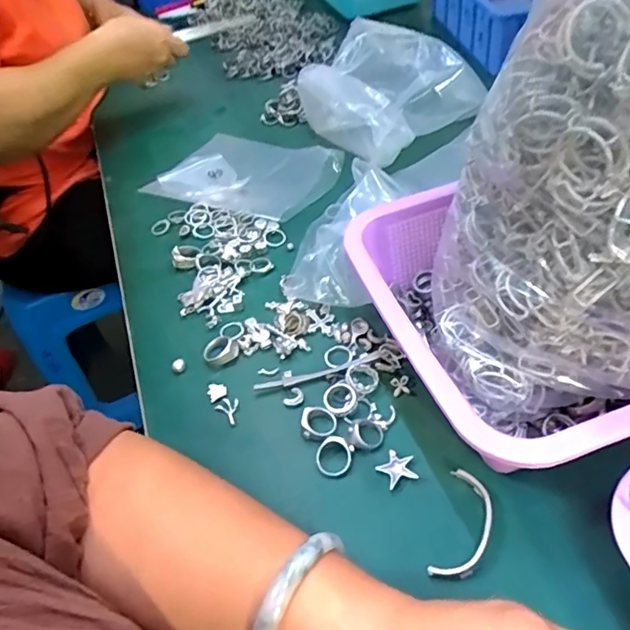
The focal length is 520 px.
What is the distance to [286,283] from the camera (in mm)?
447

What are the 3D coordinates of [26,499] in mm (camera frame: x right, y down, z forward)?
(-128, 82, 231)

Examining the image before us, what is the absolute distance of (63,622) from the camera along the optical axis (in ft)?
0.664

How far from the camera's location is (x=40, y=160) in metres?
0.684

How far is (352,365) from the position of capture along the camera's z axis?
38.7 cm

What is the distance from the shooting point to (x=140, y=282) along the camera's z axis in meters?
0.489

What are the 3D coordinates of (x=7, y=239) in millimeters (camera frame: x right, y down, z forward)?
(-446, -109, 755)

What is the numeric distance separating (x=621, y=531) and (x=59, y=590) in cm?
25.5

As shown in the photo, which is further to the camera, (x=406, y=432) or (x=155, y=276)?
(x=155, y=276)

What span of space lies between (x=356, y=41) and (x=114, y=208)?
33.4cm

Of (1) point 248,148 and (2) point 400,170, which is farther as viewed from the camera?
(1) point 248,148

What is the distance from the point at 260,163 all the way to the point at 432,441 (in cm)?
39.9

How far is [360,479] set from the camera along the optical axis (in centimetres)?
33.0

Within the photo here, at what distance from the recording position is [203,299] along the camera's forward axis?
0.445 metres

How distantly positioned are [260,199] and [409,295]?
0.214 metres

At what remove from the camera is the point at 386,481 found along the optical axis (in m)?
0.327

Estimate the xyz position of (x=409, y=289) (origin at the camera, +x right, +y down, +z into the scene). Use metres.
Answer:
(0.074, -0.020, 0.405)

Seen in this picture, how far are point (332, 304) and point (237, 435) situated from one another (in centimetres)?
13.2

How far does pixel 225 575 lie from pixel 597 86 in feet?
0.866

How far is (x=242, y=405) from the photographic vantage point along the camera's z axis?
378 mm

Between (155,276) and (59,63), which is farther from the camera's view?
(59,63)

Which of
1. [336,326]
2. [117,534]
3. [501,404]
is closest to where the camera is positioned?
[117,534]

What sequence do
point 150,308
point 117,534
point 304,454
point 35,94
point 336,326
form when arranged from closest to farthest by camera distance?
point 117,534, point 304,454, point 336,326, point 150,308, point 35,94
